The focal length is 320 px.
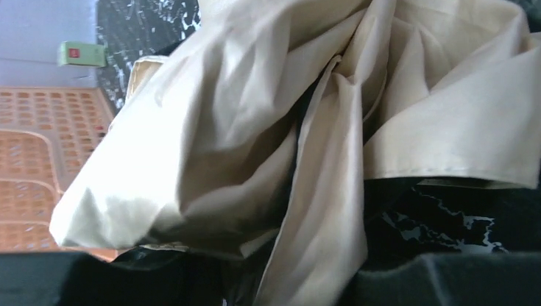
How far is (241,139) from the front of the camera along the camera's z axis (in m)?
0.07

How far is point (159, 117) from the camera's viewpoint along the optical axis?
0.231 feet

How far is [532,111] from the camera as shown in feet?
0.22

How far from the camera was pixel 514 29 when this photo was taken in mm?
75

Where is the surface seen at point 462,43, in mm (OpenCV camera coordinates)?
(54, -30, 89)

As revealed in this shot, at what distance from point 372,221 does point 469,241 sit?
35mm

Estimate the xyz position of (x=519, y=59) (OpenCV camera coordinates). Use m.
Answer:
(0.054, -0.021, 0.069)

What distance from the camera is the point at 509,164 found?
0.07m

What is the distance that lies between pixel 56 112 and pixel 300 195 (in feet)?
1.62

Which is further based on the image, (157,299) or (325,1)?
(325,1)

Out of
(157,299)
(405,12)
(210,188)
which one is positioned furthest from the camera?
(405,12)

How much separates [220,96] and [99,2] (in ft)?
1.71

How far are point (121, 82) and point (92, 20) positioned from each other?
0.21 meters

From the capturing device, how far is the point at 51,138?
1.309 ft

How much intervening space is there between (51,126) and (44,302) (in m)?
0.48

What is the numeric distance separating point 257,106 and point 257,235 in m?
0.03

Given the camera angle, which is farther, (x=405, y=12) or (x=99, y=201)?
(x=405, y=12)

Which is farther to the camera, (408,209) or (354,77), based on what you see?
(408,209)

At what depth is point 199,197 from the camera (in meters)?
0.07

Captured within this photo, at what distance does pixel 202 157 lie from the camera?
0.07 m

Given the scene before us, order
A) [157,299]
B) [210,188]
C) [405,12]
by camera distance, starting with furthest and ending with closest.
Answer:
[405,12] > [210,188] > [157,299]

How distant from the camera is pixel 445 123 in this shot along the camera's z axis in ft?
0.24

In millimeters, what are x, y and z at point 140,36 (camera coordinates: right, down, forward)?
(-137, -123, 334)
